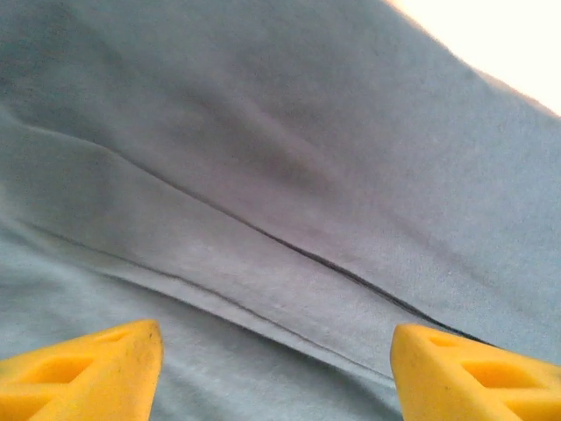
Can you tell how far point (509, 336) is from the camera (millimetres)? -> Point (509, 336) is at a depth of 181 mm.
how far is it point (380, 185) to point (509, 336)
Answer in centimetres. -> Point (509, 336) lies at a distance from point (380, 185) of about 11.1 cm.
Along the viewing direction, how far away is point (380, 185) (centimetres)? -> Point (380, 185) lies at roughly 15.7 cm from the camera.
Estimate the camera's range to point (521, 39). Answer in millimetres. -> Point (521, 39) appears at a camera distance of 171 mm.
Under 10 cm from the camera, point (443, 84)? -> nope
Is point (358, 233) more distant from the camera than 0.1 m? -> yep
